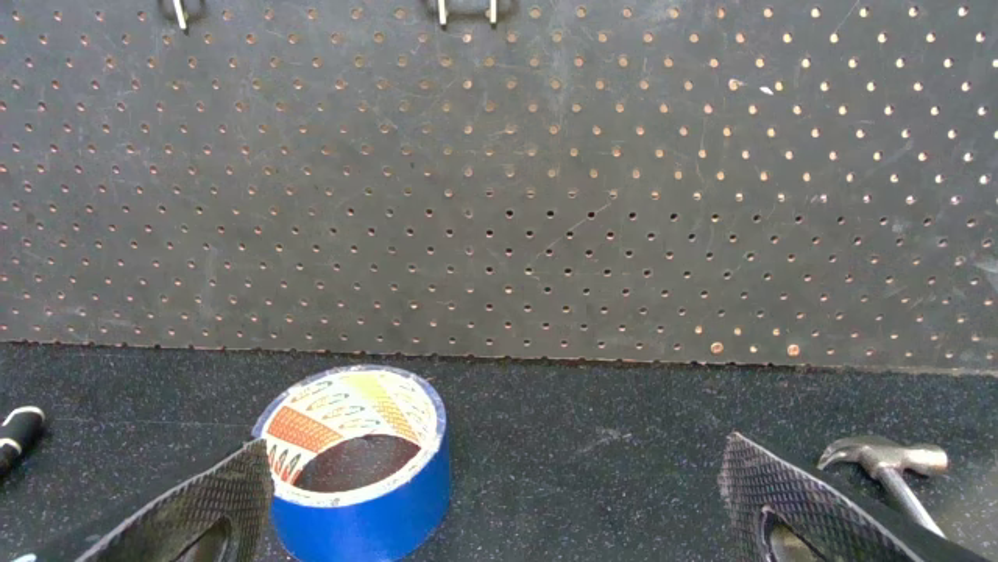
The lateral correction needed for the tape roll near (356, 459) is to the left.
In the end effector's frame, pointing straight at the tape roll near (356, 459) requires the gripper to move down.
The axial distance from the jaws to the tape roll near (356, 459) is 0.130 meters.
